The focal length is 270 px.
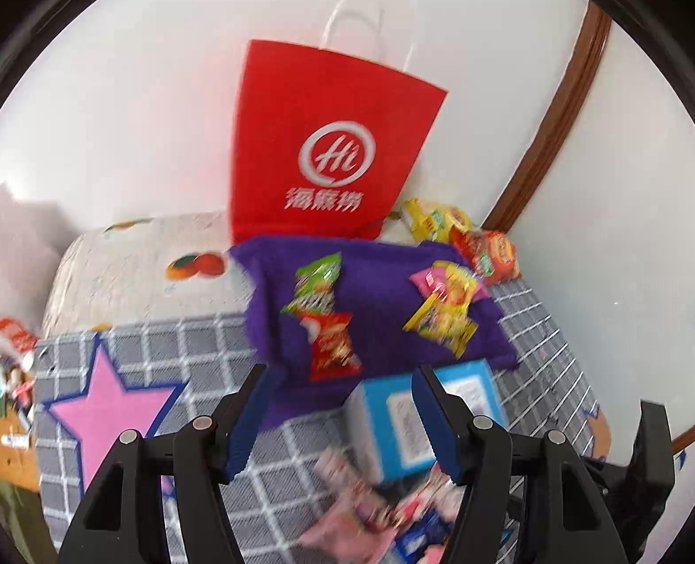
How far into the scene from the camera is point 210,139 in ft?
1.003

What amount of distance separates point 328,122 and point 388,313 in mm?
242

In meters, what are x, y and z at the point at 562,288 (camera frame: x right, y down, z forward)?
(0.574, 0.007, 0.556)

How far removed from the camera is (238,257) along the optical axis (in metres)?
0.301

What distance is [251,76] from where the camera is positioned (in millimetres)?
178

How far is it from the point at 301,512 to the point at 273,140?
351mm

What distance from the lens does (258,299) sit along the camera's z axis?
268mm

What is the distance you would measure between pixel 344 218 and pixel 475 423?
326 millimetres

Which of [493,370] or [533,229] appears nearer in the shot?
[493,370]

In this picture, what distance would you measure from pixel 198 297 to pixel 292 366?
5.52 inches

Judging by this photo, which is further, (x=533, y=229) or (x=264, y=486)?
(x=533, y=229)

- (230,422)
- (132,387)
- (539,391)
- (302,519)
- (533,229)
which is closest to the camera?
(230,422)

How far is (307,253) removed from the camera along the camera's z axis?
1.156 feet

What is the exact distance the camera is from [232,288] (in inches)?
12.11

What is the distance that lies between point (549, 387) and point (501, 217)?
1.650ft

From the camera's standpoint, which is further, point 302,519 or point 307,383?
point 307,383

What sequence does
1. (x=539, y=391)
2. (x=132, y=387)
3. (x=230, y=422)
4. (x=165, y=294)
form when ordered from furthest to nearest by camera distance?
1. (x=539, y=391)
2. (x=165, y=294)
3. (x=132, y=387)
4. (x=230, y=422)

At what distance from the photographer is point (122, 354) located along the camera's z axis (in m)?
0.202

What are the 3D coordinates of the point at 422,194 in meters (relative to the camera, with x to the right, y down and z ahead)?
(0.161, -0.190, 0.554)

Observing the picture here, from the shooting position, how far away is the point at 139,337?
0.220 metres

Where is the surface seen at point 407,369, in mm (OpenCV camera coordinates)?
(71, 101, 298)

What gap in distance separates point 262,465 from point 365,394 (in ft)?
0.373

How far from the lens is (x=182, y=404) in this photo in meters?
0.200
